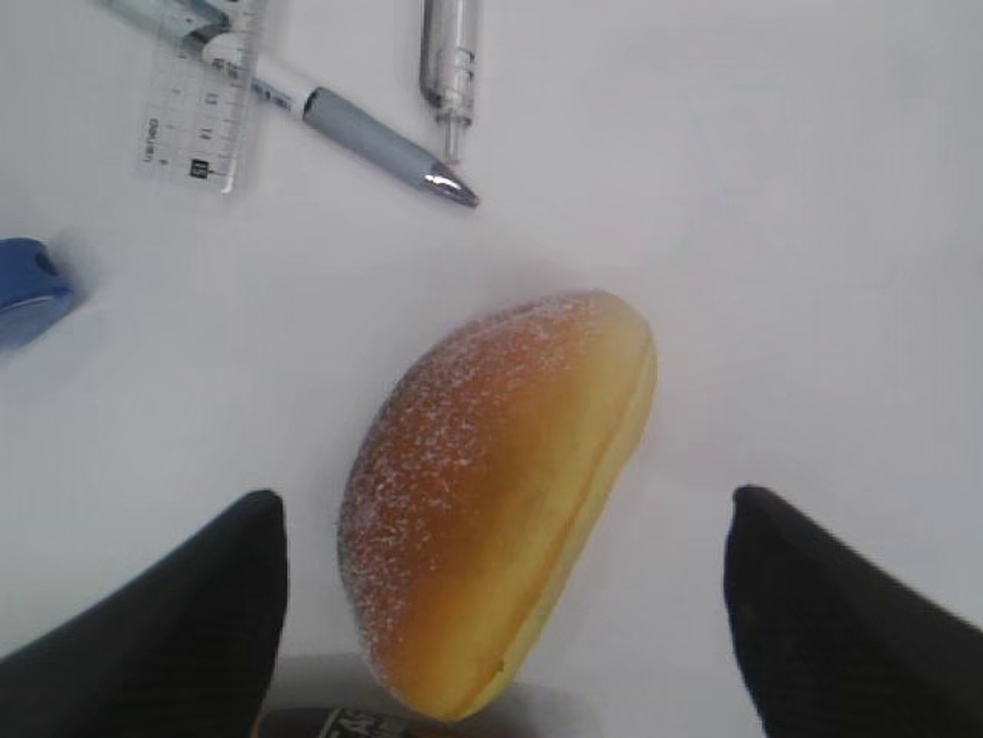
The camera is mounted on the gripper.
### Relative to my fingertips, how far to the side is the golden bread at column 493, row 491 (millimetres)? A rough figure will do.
left: 2

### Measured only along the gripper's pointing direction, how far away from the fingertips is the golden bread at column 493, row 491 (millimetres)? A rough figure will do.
44

